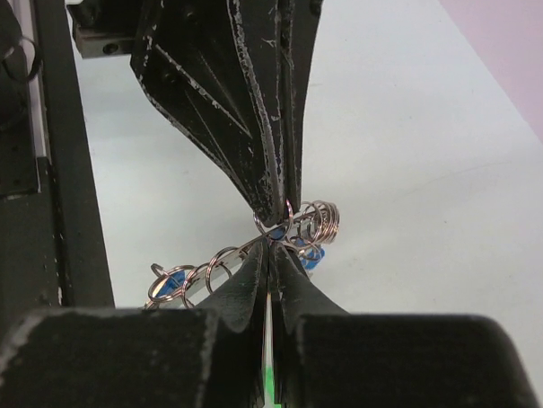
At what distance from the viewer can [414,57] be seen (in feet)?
2.02

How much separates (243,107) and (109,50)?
0.06 meters

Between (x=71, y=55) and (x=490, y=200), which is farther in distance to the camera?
(x=490, y=200)

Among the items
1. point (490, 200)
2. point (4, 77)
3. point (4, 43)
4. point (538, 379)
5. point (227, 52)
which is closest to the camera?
point (227, 52)

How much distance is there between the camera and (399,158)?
19.54 inches

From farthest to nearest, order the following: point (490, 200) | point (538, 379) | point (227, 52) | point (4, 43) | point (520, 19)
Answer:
point (520, 19)
point (490, 200)
point (538, 379)
point (4, 43)
point (227, 52)

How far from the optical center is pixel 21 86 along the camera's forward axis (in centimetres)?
38.0

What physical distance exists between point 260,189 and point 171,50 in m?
0.06

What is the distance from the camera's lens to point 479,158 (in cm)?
53.7

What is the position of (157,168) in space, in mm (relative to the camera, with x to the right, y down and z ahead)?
(-129, -40, 396)

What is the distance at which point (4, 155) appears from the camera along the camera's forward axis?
13.86 inches

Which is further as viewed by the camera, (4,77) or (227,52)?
(4,77)

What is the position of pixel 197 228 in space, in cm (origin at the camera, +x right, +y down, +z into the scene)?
(-7.9, 2.6, 37.6)

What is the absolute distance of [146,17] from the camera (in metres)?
0.13

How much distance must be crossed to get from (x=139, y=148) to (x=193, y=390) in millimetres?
407

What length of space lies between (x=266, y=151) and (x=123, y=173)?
0.975 ft

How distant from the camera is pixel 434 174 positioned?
49.9cm

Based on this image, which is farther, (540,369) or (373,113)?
(373,113)

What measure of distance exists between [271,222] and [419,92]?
1.733 feet

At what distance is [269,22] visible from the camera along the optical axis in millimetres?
116

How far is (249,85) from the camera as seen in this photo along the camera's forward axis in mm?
122

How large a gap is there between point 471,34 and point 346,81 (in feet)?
1.07

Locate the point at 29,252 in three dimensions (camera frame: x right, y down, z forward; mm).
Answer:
(-224, 45, 320)
